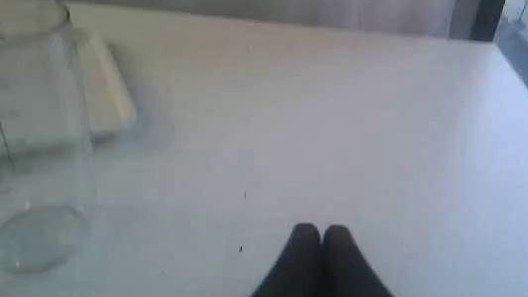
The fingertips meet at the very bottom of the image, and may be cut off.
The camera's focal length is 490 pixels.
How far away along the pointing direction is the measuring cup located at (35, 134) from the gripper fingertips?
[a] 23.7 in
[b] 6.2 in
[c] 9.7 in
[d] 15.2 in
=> [b] 6.2 in
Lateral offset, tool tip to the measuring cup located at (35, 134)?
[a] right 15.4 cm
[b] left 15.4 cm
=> [b] left 15.4 cm
